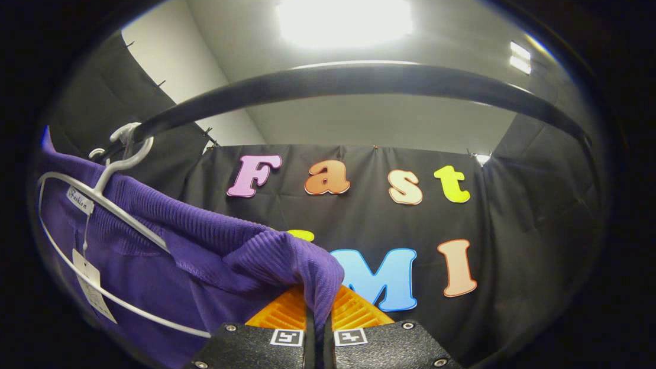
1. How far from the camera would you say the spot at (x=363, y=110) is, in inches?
In this image, the depth of the spot at (x=363, y=110) is roughly 78.2 inches.
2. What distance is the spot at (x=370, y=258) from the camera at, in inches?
The spot at (x=370, y=258) has a depth from the camera of 25.7 inches.
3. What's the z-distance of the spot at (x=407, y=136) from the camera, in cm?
The range from the camera to the spot at (x=407, y=136) is 224.9 centimetres.
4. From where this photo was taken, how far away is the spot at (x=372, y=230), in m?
The spot at (x=372, y=230) lies at roughly 0.734 metres from the camera.
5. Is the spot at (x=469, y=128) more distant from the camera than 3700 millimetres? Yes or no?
no
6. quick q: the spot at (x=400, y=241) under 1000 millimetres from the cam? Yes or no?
yes
